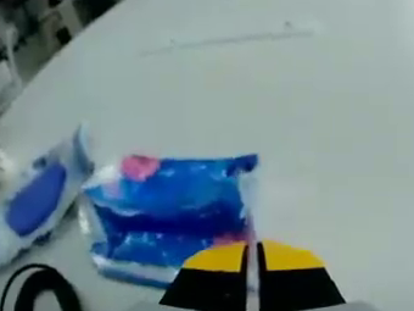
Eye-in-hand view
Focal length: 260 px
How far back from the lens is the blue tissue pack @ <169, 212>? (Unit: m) 0.171m, roughly.
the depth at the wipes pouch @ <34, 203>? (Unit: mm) It's 238mm away.
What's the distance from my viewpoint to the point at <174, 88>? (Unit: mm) The camera is 308mm from the point at <174, 88>.
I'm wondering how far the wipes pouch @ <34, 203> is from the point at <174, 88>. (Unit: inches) Roughly 8.6in.
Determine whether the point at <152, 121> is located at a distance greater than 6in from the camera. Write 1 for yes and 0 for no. 1
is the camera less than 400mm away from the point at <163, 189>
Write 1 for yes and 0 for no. 1
